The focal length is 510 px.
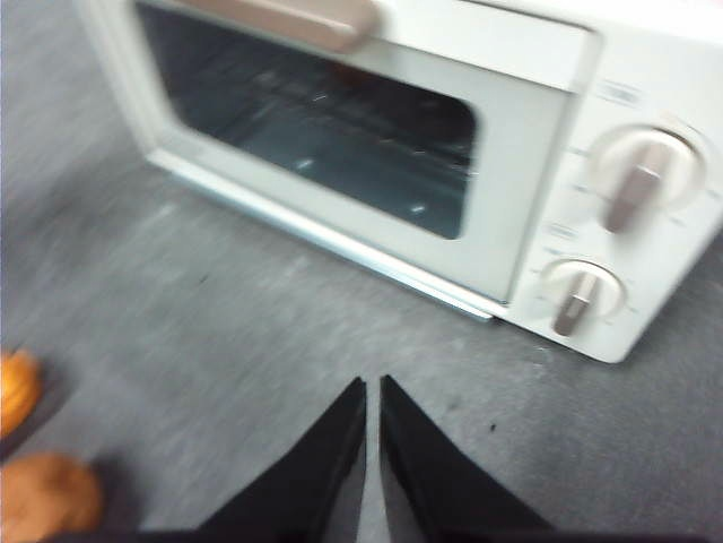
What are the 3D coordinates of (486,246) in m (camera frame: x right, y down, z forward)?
(0.061, -0.013, 0.268)

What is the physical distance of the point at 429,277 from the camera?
1.029 ft

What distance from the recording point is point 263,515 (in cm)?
6.8

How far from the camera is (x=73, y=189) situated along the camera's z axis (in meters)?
0.421

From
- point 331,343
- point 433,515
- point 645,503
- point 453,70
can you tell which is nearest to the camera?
point 433,515

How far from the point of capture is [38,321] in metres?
0.340

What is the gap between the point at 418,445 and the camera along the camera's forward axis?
0.086m

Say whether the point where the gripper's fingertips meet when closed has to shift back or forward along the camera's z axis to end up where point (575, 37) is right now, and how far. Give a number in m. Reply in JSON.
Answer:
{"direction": "forward", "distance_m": 0.045}

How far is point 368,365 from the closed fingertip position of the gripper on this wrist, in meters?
0.191

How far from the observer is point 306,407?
0.972 feet

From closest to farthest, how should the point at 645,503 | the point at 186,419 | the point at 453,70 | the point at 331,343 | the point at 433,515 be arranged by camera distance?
1. the point at 433,515
2. the point at 453,70
3. the point at 645,503
4. the point at 186,419
5. the point at 331,343

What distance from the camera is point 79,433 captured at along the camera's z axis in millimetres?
291

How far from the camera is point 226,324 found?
1.097ft

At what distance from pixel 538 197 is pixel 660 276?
0.061m

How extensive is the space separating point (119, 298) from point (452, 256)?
0.749 ft

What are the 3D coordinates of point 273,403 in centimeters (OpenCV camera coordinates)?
(-5.7, 7.8, 29.9)

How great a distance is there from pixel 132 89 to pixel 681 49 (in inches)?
13.02

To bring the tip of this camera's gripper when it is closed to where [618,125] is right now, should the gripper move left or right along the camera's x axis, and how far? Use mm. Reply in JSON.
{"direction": "right", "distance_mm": 86}

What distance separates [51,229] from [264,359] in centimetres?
21.3

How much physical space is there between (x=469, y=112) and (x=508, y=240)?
0.233 ft

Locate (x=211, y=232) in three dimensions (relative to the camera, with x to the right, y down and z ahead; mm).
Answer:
(-120, -28, 386)

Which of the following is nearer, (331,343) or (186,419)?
(186,419)

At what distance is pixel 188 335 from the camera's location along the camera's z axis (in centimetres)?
32.9

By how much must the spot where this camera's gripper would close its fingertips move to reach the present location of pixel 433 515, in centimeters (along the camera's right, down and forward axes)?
(0.7, 0.3, -5.6)

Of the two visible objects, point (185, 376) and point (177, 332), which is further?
point (177, 332)

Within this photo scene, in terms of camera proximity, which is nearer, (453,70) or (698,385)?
(453,70)

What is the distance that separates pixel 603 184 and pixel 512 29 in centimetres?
6.9
